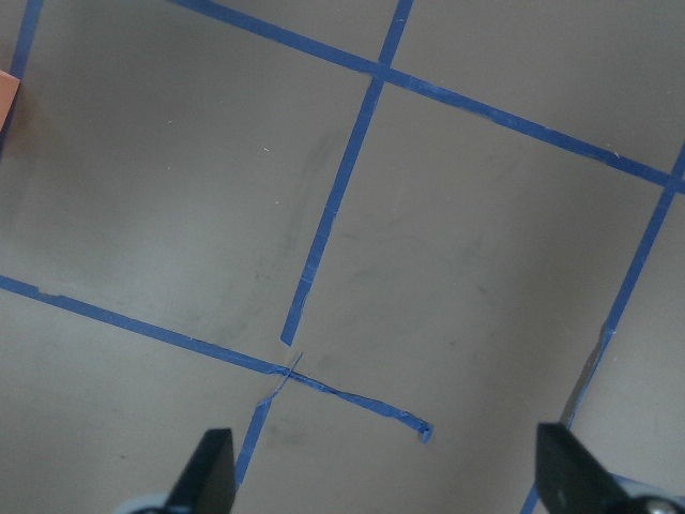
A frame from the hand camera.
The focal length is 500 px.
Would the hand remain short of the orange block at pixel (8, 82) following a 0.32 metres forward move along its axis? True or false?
false
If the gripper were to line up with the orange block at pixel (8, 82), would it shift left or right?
left
